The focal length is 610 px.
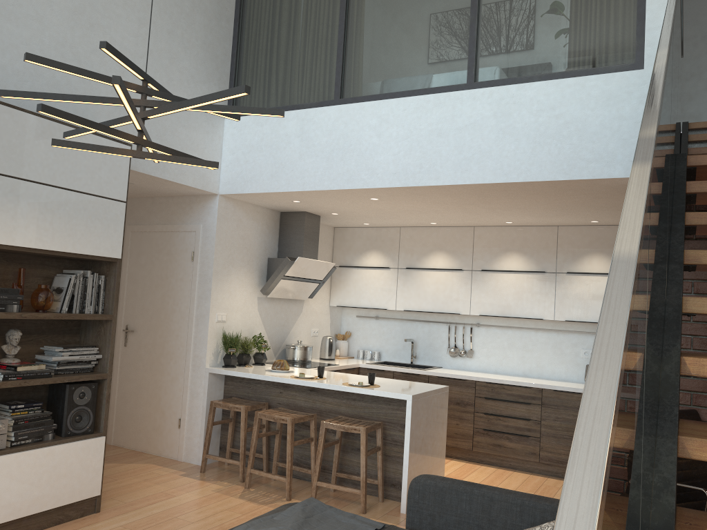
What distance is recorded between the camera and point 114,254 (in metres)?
4.11

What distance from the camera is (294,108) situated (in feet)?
17.2

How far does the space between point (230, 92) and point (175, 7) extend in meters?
3.52

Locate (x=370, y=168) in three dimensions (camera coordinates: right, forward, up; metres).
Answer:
(0.13, 4.81, 0.76)

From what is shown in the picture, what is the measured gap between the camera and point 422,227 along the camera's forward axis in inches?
268

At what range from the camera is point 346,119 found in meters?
4.95

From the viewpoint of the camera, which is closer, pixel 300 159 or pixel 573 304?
pixel 300 159

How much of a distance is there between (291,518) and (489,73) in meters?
3.29

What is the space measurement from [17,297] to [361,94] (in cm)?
291

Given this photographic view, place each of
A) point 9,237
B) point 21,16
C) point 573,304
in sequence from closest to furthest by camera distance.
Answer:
point 9,237 < point 21,16 < point 573,304

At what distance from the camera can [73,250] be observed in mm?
3832

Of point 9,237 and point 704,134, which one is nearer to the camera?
point 9,237

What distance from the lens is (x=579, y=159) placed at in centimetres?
406

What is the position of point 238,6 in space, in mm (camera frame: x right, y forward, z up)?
(-1059, 5638, 2381)

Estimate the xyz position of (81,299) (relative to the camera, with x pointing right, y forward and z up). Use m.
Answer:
(-1.79, 4.03, -0.22)

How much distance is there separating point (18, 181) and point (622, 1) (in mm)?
3959

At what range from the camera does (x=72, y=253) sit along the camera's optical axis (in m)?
3.85

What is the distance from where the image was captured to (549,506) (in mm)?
2735

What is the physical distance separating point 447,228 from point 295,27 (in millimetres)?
2624

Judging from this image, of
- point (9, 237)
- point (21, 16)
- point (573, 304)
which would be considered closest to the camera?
point (9, 237)

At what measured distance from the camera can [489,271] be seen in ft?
21.0

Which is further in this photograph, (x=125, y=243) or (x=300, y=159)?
(x=125, y=243)

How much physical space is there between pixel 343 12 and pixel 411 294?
3.06 metres
